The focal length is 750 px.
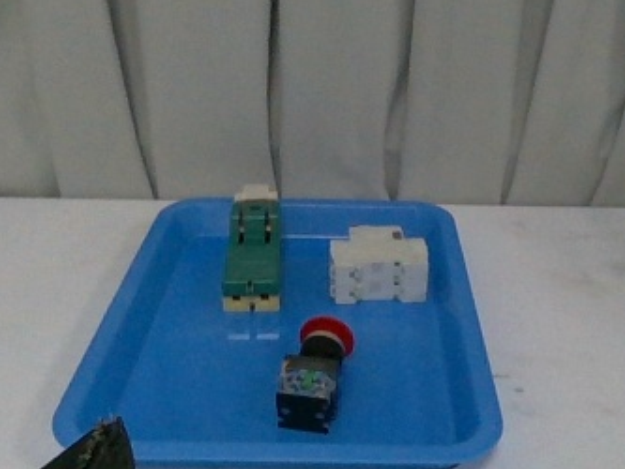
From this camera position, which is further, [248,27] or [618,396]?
[248,27]

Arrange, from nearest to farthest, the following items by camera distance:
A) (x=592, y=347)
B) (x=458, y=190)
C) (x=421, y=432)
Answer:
(x=421, y=432), (x=592, y=347), (x=458, y=190)

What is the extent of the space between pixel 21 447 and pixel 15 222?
0.340 m

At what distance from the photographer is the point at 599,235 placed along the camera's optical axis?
2.340 ft

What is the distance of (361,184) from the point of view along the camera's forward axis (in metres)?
0.716

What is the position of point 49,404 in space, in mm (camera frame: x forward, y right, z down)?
(496, -173, 112)

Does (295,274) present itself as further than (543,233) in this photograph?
No

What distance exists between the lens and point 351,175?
0.711 meters

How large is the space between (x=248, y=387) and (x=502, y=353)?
18.8 centimetres

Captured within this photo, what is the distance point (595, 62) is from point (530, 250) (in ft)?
0.576

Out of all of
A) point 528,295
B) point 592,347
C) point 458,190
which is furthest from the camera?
point 458,190

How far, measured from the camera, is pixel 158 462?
1.377 ft

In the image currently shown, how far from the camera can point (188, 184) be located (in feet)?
2.402

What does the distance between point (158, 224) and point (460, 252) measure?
256mm

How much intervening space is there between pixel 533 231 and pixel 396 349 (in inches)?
9.97

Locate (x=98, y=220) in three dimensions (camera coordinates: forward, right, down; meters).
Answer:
(0.751, -0.210, -0.013)

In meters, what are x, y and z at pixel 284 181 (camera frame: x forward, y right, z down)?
(0.718, -0.026, -0.050)

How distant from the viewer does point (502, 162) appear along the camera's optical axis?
694mm

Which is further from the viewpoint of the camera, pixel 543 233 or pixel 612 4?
pixel 543 233

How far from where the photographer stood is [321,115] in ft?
2.236

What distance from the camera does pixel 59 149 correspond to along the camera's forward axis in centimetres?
71.5

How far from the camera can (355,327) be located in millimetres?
570

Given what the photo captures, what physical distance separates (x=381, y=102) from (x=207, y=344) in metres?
0.269
